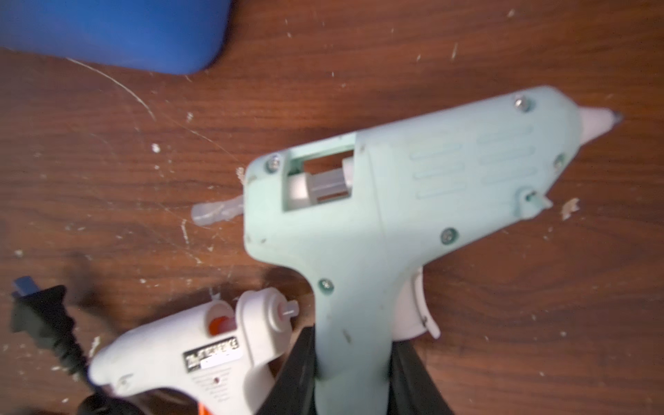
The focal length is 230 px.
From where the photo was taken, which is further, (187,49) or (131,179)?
(131,179)

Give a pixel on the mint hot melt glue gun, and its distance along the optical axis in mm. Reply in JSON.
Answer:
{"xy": [413, 187], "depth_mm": 69}

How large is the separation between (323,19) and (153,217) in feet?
0.468

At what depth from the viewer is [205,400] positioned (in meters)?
0.107

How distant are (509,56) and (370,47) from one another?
67 mm

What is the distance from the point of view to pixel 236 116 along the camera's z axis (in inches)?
5.14

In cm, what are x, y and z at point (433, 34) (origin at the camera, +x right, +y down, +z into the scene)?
(4.5, -8.2, 11.7)

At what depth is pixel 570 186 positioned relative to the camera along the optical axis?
107mm

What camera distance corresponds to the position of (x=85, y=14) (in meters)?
0.083

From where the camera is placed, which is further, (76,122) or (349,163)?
(76,122)

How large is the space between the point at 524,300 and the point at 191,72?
20.3 centimetres

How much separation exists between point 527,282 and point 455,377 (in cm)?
5.4

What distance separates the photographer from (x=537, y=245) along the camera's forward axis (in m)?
0.109

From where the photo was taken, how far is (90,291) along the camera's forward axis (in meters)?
0.142

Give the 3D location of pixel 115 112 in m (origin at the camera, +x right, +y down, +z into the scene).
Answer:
(-0.141, -0.056, 0.144)

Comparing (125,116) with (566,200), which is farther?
(125,116)

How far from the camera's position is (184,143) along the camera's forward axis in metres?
0.136

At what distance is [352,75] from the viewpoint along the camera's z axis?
0.401ft
